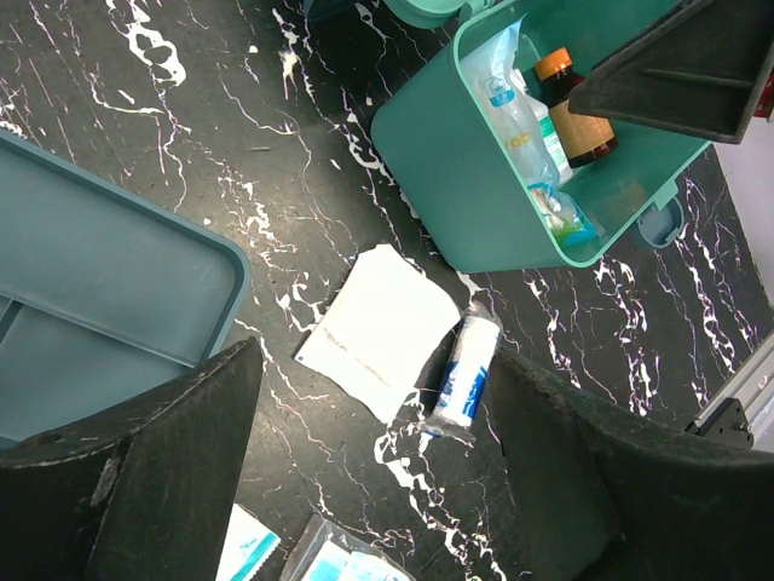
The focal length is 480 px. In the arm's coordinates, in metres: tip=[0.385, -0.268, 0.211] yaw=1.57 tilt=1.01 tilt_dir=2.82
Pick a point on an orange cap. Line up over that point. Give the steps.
Orange cap: pixel (558, 61)
Going straight down, the gripper lands at: (248, 337)
Gap right in the image ≈ 0.243 m
Gap up in the image ≈ 0.233 m
Image right, in the arm's axes = (cos(yaw), sin(yaw)) = (cos(1.57), sin(1.57)) = (0.001, 1.000)
Image up, in the arm's axes = (-sin(yaw), cos(yaw)) = (-1.000, 0.001)
Move = gap right * image right + gap up * image up = 0.243 * (0.001, 1.000) + 0.233 * (-1.000, 0.001) = (-0.233, 0.243) m
Goal = tip + move = (0.385, -0.268) + (-0.233, 0.243) = (0.152, -0.025) m
Length of the move = sqrt((-0.233)^2 + 0.243^2) = 0.337 m
Lined up already (within 0.02 m)? 0.337 >= 0.02, so no
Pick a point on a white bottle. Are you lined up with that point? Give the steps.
White bottle: pixel (552, 142)
Going straight down, the gripper lands at: (248, 337)
Gap right in the image ≈ 0.225 m
Gap up in the image ≈ 0.156 m
Image right, in the arm's axes = (cos(yaw), sin(yaw)) = (cos(1.57), sin(1.57)) = (0.001, 1.000)
Image up, in the arm's axes = (-sin(yaw), cos(yaw)) = (-1.000, 0.001)
Move = gap right * image right + gap up * image up = 0.225 * (0.001, 1.000) + 0.156 * (-1.000, 0.001) = (-0.156, 0.225) m
Goal = tip + move = (0.385, -0.268) + (-0.156, 0.225) = (0.229, -0.043) m
Length of the move = sqrt((-0.156)^2 + 0.225^2) = 0.274 m
Lined up (within 0.02 m)? 0.274 >= 0.02, so no
